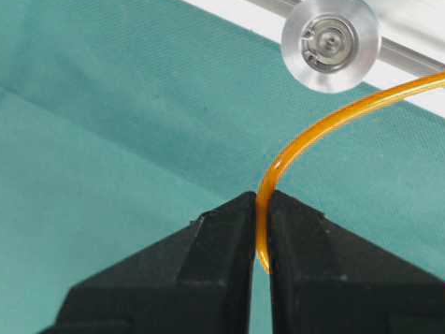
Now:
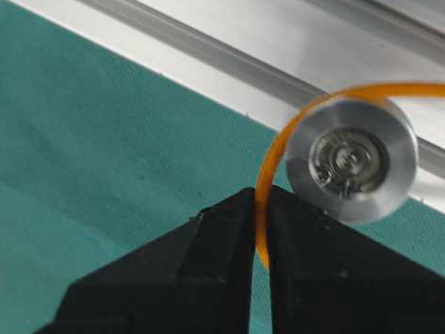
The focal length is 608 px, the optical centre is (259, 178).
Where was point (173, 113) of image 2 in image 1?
[182, 38]
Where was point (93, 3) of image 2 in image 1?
out of view
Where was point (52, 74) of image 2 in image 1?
[82, 10]
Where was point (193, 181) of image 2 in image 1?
[201, 97]
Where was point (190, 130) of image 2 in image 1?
[197, 52]
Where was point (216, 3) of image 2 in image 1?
out of view
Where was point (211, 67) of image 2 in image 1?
out of view
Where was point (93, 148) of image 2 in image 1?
[116, 73]
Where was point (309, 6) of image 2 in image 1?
out of view
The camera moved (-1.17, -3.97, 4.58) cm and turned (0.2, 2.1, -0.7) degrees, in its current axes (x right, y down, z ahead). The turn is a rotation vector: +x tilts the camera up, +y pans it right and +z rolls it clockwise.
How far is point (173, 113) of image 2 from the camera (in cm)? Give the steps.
Match in image 1: (182, 38)
Lens distortion: small
Without the rotation = (182, 38) rotated by (-0.2, -2.1, 0.7) degrees = (161, 38)
Shift in y = 38 - 113 = -75 px
Pixels from centre = 38 - 178 = -140 px
Depth = (focal length * move down - pixels from centre * move ahead) / shift = (608 * (-3.97) - (-140) * 4.58) / (-75) = (-2413.76 - (-641.2)) / (-75) = -1772.56 / (-75) = 23.6 cm
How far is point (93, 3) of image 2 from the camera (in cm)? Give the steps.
Match in image 1: out of view, so can't triangulate
Estimated depth ~ 20.1 cm
